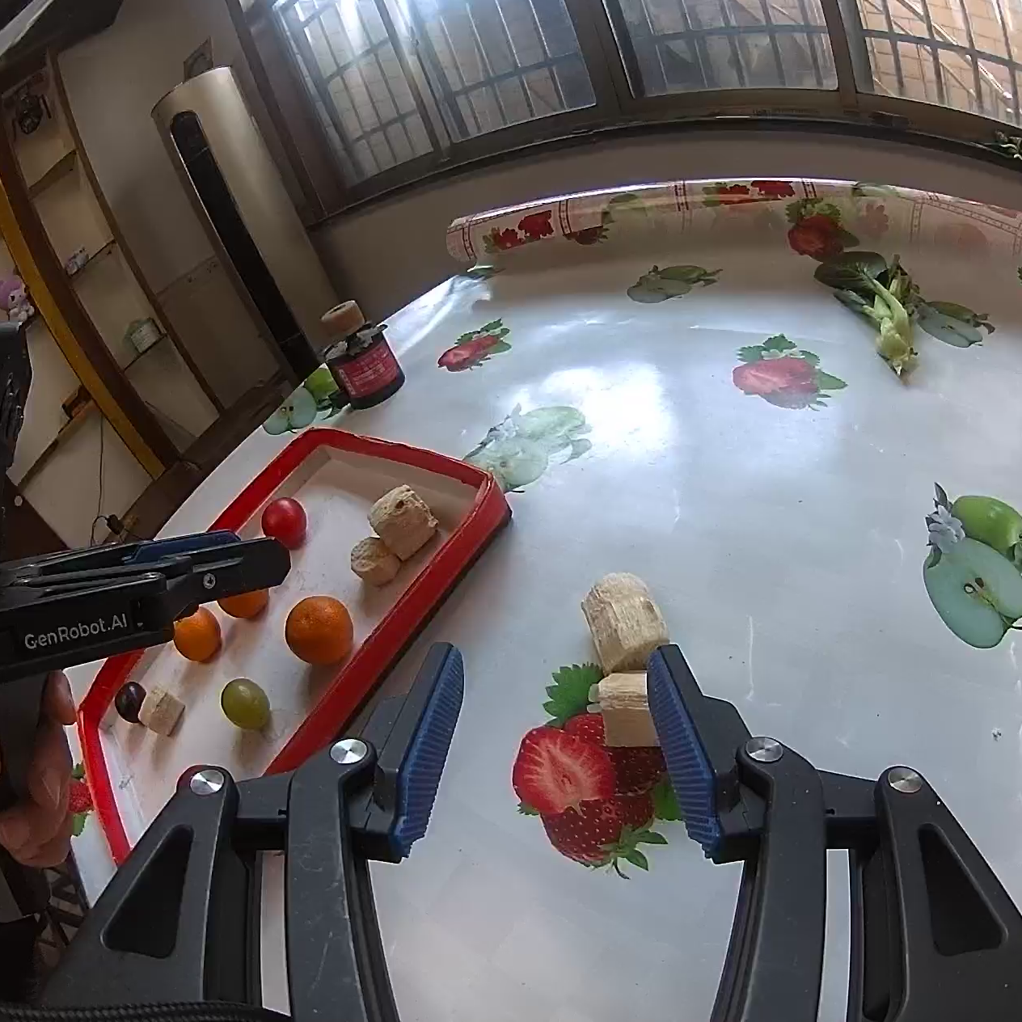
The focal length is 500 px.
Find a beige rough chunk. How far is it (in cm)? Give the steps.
Position in the image: (626, 622)
Endpoints: (591, 632), (658, 610)
Apparent size = √((658 - 591)² + (632 - 610)²) = 71 px
Real size ≈ 2.6 cm
Distance = focal length × real size / apparent size = 500 × 2.6 / 71 = 18.3 cm
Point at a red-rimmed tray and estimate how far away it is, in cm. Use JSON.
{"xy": [334, 472], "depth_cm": 34.7}
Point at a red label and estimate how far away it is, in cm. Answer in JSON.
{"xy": [369, 370], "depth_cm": 38.8}
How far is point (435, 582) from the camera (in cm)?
22.0
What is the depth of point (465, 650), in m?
0.22
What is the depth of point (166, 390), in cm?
149.8
